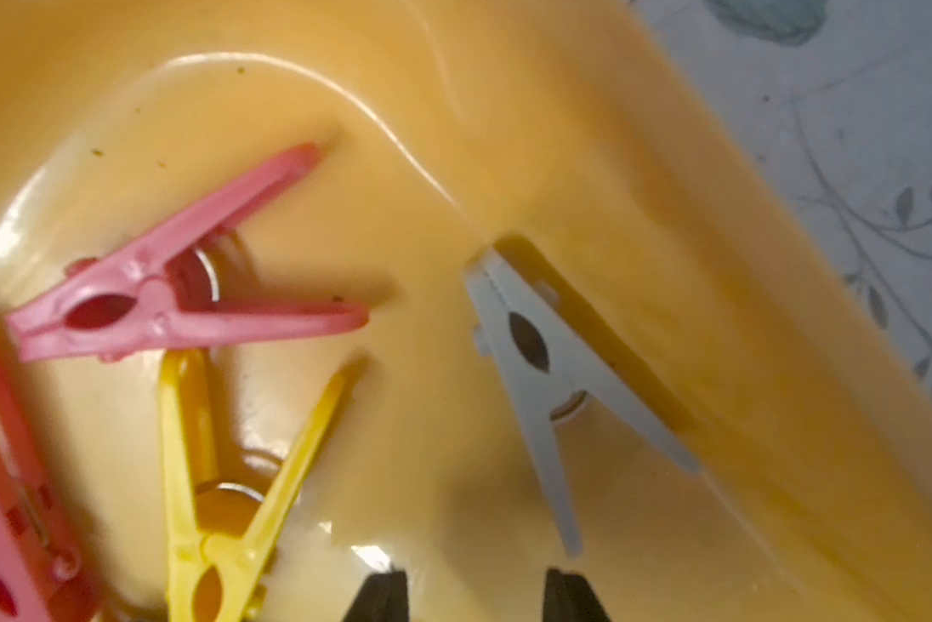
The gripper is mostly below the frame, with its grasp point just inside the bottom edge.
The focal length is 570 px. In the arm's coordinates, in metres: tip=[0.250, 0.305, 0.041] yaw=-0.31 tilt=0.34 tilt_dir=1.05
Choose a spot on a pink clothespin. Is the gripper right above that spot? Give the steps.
Pink clothespin: pixel (178, 302)
Spot straight below the gripper: (469, 538)
Offset right in the image ≈ -0.049 m
Offset up in the image ≈ 0.047 m
Image right, in the arm's axes = (cos(yaw), sin(yaw)) = (cos(-0.31), sin(-0.31)) = (0.952, -0.305)
Image up, in the arm's axes = (-sin(yaw), cos(yaw)) = (0.305, 0.952)
Move = offset right × image right + offset up × image up = -0.049 × (0.952, -0.305) + 0.047 × (0.305, 0.952) = (-0.032, 0.060) m
Target = tip + move = (0.250, 0.305) + (-0.032, 0.060) = (0.218, 0.365) m
Distance to move = √((-0.032)² + 0.060²) = 0.068 m
Lined up (within 0.02 m)? 0.068 ≥ 0.02, so no
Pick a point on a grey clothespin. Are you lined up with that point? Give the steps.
Grey clothespin: pixel (555, 385)
Spot straight below the gripper: (469, 538)
Offset right in the image ≈ 0.015 m
Offset up in the image ≈ 0.033 m
Image right, in the arm's axes = (cos(yaw), sin(yaw)) = (cos(-0.31), sin(-0.31)) = (0.952, -0.305)
Image up, in the arm's axes = (-sin(yaw), cos(yaw)) = (0.305, 0.952)
Move = offset right × image right + offset up × image up = 0.015 × (0.952, -0.305) + 0.033 × (0.305, 0.952) = (0.024, 0.027) m
Target = tip + move = (0.250, 0.305) + (0.024, 0.027) = (0.274, 0.332) m
Distance to move = √(0.024² + 0.027²) = 0.036 m
Lined up (within 0.02 m)? 0.036 ≥ 0.02, so no
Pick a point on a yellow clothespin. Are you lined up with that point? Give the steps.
Yellow clothespin: pixel (230, 500)
Spot straight below the gripper: (469, 538)
Offset right in the image ≈ -0.044 m
Offset up in the image ≈ 0.012 m
Image right, in the arm's axes = (cos(yaw), sin(yaw)) = (cos(-0.31), sin(-0.31)) = (0.952, -0.305)
Image up, in the arm's axes = (-sin(yaw), cos(yaw)) = (0.305, 0.952)
Move = offset right × image right + offset up × image up = -0.044 × (0.952, -0.305) + 0.012 × (0.305, 0.952) = (-0.038, 0.025) m
Target = tip + move = (0.250, 0.305) + (-0.038, 0.025) = (0.212, 0.330) m
Distance to move = √((-0.038)² + 0.025²) = 0.045 m
Lined up (within 0.02 m)? 0.045 ≥ 0.02, so no
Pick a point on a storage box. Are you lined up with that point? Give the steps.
Storage box: pixel (283, 7)
Spot straight below the gripper: (469, 538)
Offset right in the image ≈ -0.032 m
Offset up in the image ≈ 0.094 m
Image right, in the arm's axes = (cos(yaw), sin(yaw)) = (cos(-0.31), sin(-0.31)) = (0.952, -0.305)
Image up, in the arm's axes = (-sin(yaw), cos(yaw)) = (0.305, 0.952)
Move = offset right × image right + offset up × image up = -0.032 × (0.952, -0.305) + 0.094 × (0.305, 0.952) = (-0.002, 0.099) m
Target = tip + move = (0.250, 0.305) + (-0.002, 0.099) = (0.248, 0.404) m
Distance to move = √((-0.002)² + 0.099²) = 0.099 m
Lined up (within 0.02 m)? 0.099 ≥ 0.02, so no
